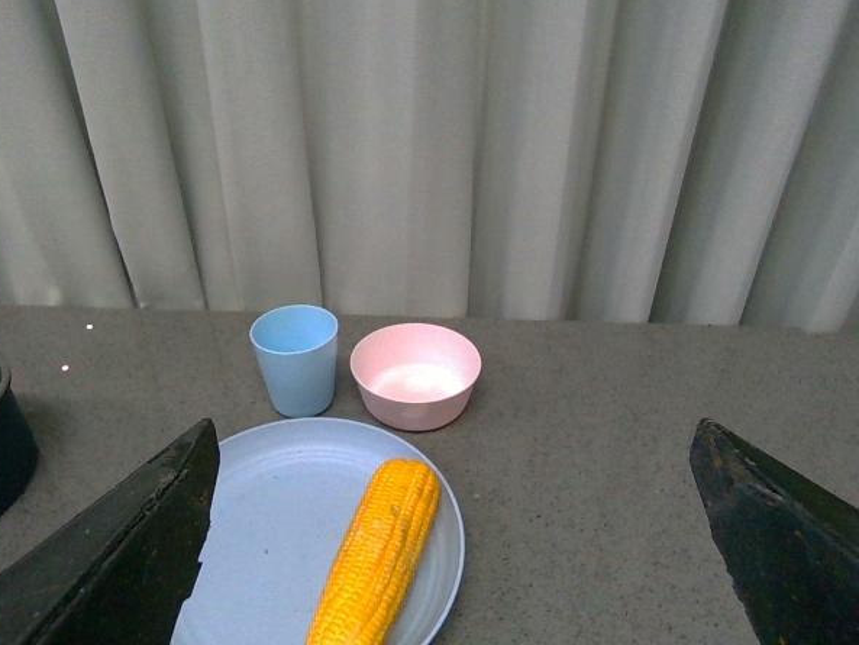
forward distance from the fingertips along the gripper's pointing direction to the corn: 13.9 cm.
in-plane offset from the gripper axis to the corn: Left: 2.3 cm, then down: 24.2 cm.
